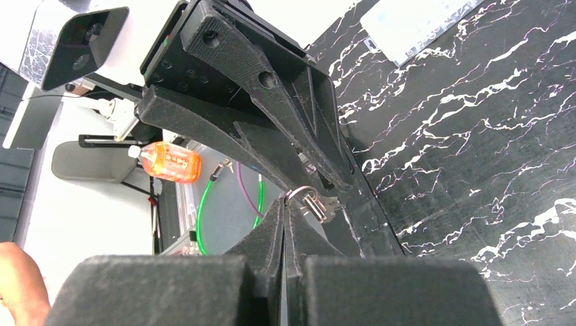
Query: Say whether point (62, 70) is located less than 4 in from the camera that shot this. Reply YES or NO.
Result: NO
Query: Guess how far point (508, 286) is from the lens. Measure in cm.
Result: 37.1 cm
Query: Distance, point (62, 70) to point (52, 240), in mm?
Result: 2430 mm
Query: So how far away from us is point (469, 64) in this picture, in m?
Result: 0.475 m
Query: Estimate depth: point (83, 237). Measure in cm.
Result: 211.9 cm
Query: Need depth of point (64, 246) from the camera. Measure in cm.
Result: 200.2 cm
